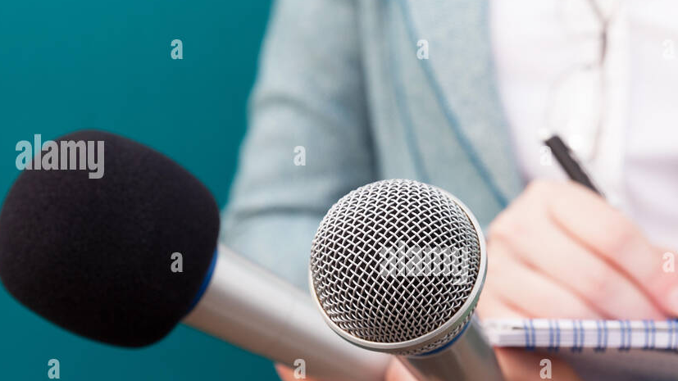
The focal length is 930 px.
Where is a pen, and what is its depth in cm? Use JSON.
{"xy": [570, 162], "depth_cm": 43.3}
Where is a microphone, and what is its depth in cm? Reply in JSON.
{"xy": [154, 261], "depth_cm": 32.3}
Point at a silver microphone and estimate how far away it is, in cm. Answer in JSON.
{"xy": [412, 290], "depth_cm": 26.0}
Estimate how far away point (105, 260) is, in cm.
32.4
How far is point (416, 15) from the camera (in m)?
0.556
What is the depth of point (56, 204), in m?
0.322
